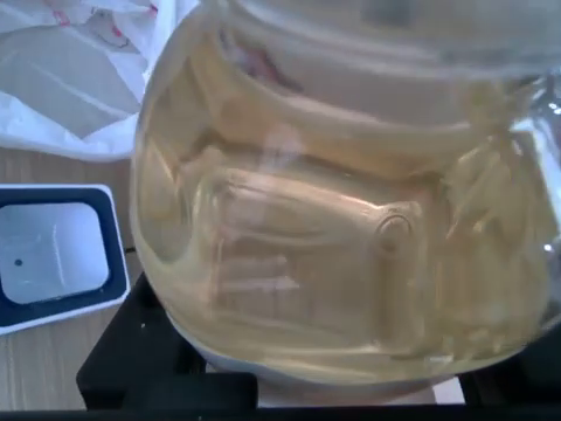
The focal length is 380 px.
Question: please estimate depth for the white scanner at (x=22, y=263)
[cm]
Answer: About 24.2 cm from the camera.

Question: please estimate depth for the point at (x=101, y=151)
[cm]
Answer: About 29.3 cm from the camera.

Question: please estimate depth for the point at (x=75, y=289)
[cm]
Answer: About 26.3 cm from the camera.

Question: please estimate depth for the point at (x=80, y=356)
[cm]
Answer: About 31.3 cm from the camera.

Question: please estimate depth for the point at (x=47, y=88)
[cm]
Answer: About 34.8 cm from the camera.

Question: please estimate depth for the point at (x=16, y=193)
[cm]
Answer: About 24.8 cm from the camera.

